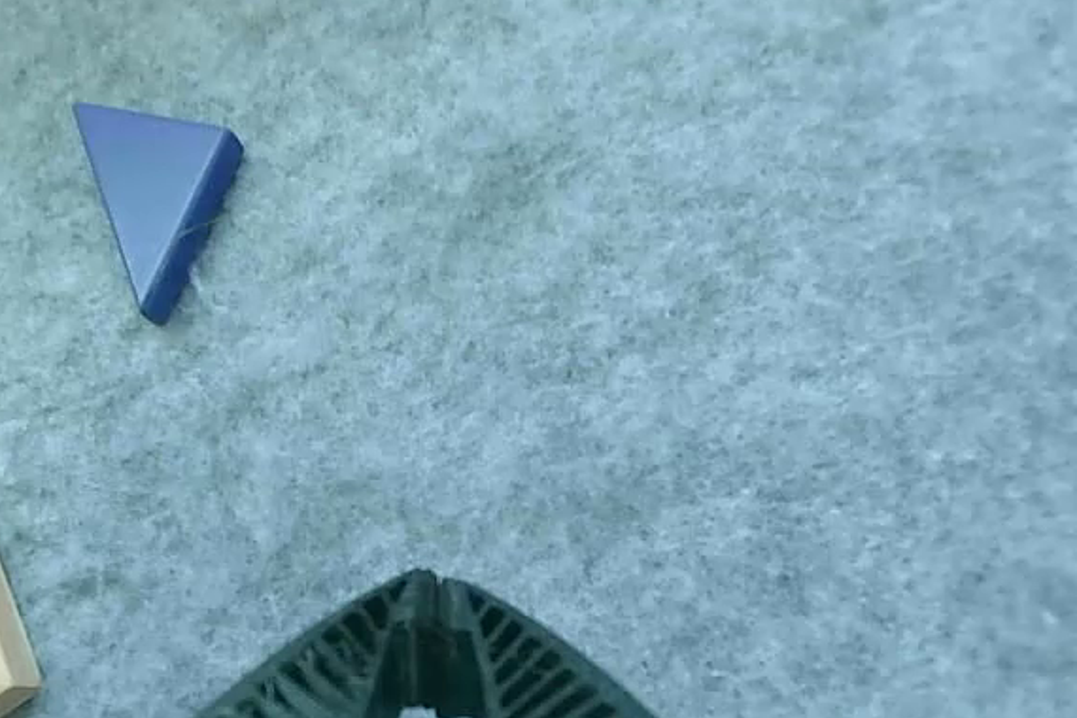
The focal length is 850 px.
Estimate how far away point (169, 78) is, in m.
0.215
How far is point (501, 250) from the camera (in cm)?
17.7
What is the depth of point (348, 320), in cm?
18.0
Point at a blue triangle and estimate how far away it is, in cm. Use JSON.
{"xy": [163, 170], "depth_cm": 19.3}
